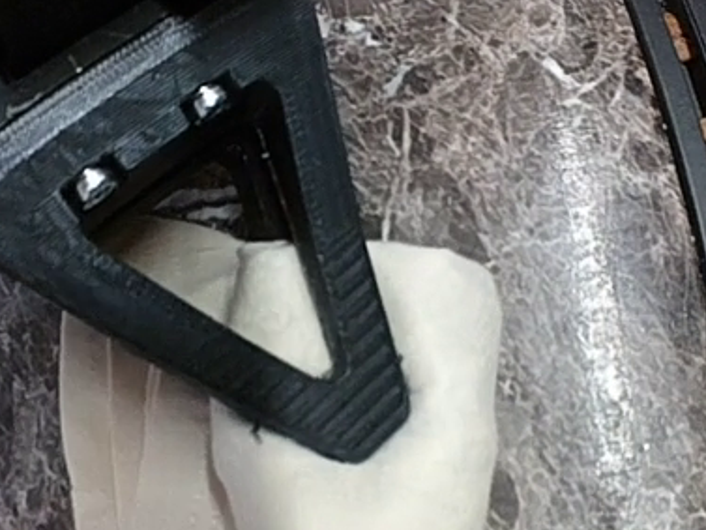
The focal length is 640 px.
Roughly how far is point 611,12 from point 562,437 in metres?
0.117

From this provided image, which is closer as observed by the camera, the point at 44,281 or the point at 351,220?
the point at 44,281

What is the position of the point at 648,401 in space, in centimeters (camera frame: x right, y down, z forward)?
(6.7, 3.0, 13.3)

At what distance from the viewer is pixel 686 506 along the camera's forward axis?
0.125 m

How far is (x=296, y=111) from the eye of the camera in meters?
0.097

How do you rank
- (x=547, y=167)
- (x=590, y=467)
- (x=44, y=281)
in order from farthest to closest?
1. (x=547, y=167)
2. (x=590, y=467)
3. (x=44, y=281)

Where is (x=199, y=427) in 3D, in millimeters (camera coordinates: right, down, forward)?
(-31, 33, 126)

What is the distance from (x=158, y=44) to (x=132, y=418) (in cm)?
8.5

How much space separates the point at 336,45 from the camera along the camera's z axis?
0.169 metres

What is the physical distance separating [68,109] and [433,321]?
2.75 inches

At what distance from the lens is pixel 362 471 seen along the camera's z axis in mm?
102

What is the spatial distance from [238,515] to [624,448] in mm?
85

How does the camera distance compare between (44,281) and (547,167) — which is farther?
(547,167)

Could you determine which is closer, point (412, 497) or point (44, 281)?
point (44, 281)

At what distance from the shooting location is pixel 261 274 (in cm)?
10.7

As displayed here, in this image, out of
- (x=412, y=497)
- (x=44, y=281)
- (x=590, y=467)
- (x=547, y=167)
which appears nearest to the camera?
(x=44, y=281)

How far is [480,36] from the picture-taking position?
165mm

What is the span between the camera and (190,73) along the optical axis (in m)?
0.087

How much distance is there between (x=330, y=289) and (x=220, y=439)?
0.033 metres

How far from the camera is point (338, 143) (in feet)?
0.334

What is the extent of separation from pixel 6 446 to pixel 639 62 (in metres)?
0.197

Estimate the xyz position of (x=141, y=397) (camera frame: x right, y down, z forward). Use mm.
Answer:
(-47, 29, 134)

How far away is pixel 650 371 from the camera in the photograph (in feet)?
0.442
